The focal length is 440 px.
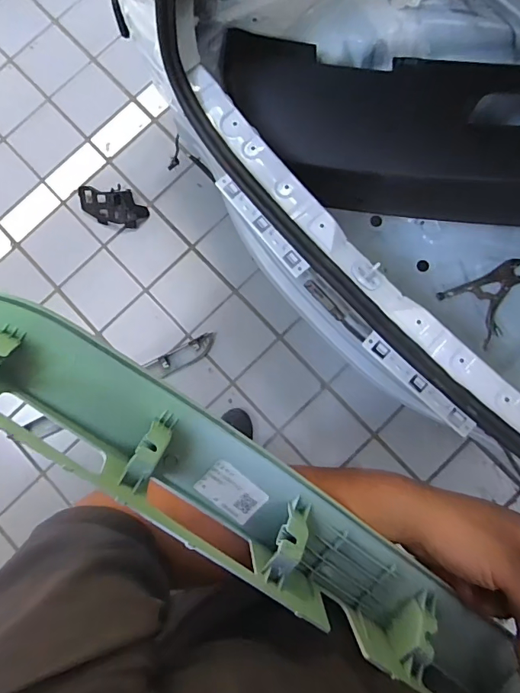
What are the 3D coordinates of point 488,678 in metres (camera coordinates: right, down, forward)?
(0.183, 0.268, 0.396)

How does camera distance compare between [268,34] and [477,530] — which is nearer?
[477,530]

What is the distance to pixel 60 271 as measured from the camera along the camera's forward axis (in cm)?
147.8

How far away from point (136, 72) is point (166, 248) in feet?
2.135

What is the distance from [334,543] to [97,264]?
1358 millimetres

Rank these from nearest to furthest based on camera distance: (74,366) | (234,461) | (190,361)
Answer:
1. (74,366)
2. (234,461)
3. (190,361)

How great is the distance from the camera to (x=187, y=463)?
0.316 m

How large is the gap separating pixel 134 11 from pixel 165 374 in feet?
3.207

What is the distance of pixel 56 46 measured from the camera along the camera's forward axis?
150.0 centimetres

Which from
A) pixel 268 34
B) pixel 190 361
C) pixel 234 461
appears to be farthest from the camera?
pixel 190 361

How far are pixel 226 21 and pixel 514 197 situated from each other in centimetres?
77.8

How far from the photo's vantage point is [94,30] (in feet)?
4.887

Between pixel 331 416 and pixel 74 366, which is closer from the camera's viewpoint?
pixel 74 366

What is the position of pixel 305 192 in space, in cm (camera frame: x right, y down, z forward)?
(8.5, -29.7, 83.7)

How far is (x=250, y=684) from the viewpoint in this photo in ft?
0.814

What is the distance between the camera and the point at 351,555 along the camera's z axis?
1.171ft

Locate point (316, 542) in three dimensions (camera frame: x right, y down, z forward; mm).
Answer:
(41, 147, 351)

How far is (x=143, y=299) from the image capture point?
4.784ft

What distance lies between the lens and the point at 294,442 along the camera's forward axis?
147.4 centimetres

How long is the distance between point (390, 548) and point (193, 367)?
1135 millimetres

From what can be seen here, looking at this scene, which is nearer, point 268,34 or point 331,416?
point 268,34

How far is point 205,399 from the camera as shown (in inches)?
57.28

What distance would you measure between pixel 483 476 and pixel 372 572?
1383mm
